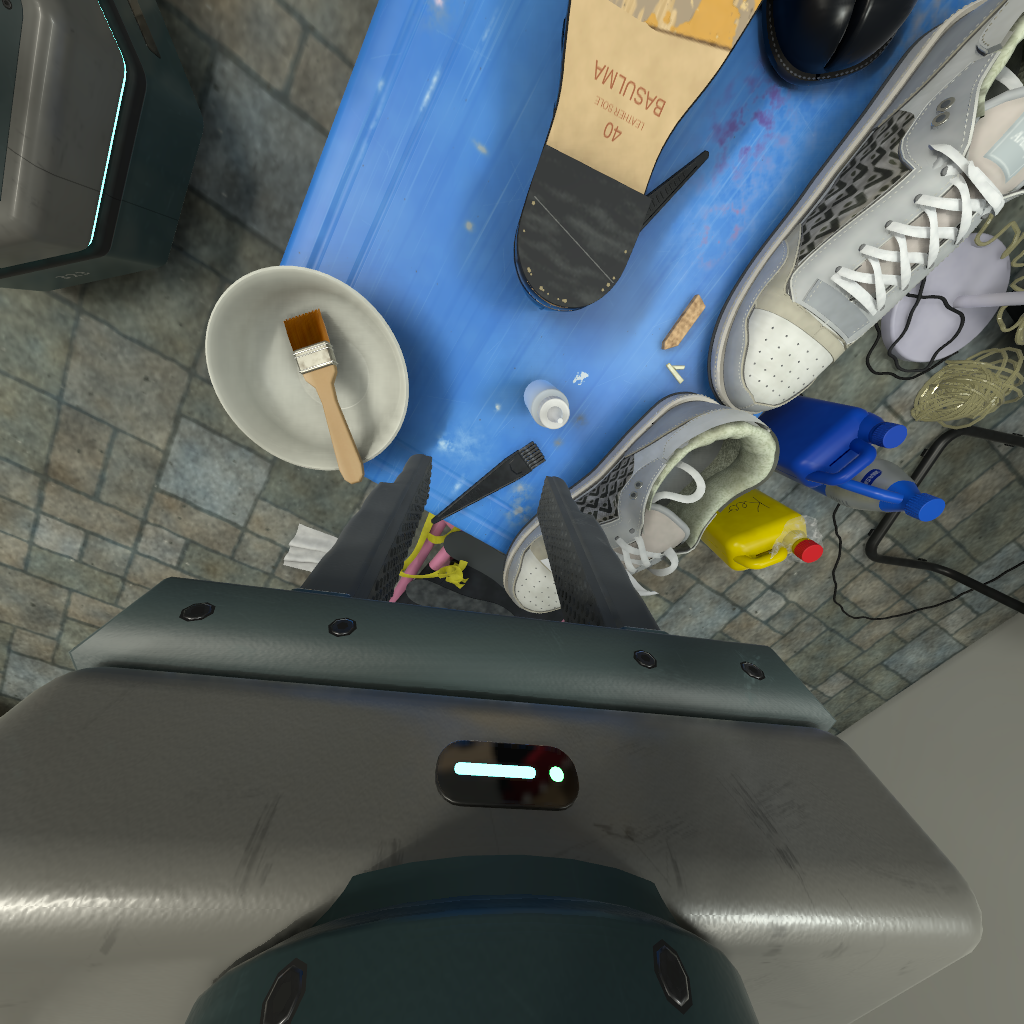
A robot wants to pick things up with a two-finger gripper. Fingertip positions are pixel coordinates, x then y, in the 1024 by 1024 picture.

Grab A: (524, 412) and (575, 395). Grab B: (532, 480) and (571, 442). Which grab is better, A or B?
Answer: A

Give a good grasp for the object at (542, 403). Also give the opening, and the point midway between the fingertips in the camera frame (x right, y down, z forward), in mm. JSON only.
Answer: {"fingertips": [[529, 429], [573, 389]], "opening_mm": 44, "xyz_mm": [30, -78, 289]}

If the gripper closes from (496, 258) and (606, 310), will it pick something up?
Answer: Yes

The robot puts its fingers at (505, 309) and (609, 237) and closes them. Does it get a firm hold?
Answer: No

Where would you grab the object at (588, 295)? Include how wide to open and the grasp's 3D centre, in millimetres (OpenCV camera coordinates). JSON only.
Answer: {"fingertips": [[503, 262], [616, 287]], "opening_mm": 85, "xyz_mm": [36, -172, 273]}

